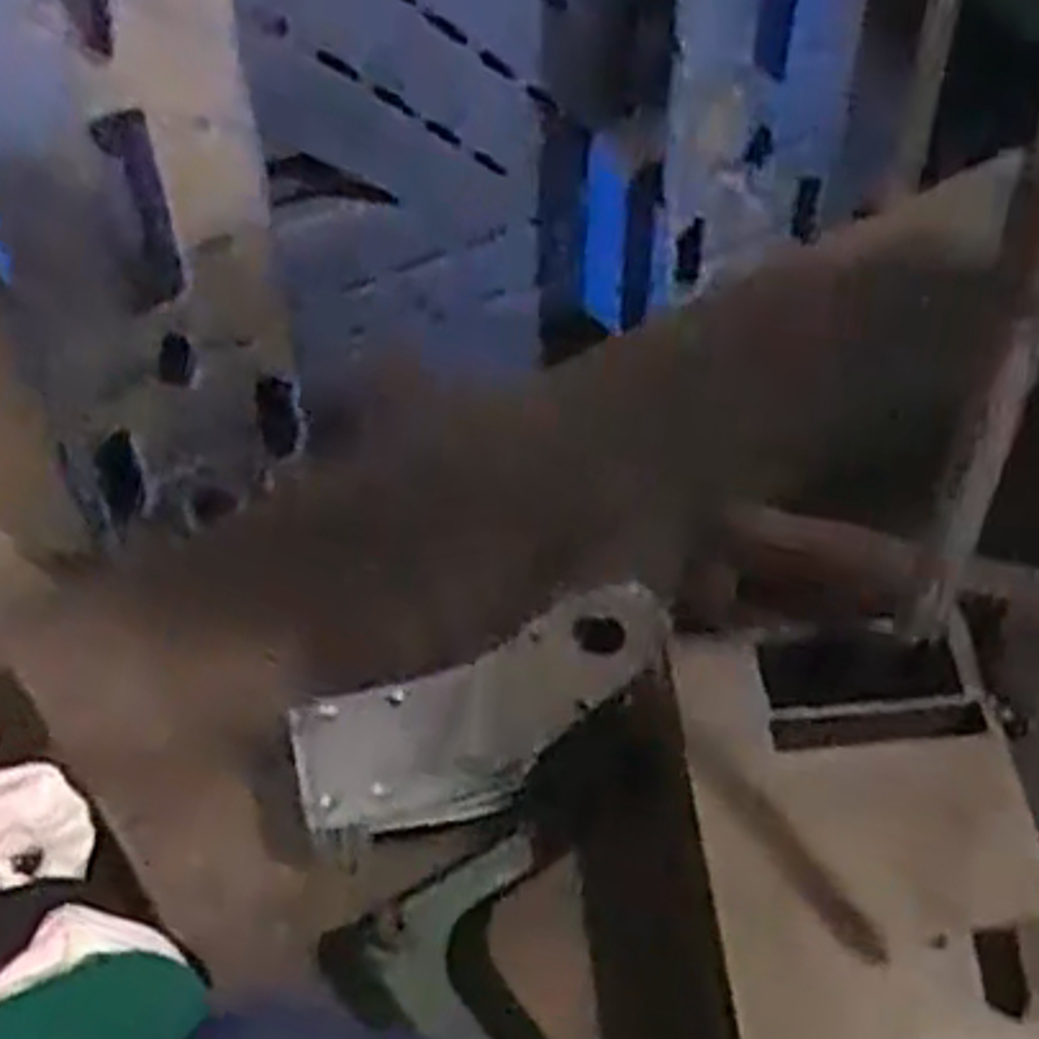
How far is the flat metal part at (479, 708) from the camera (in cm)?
65.1
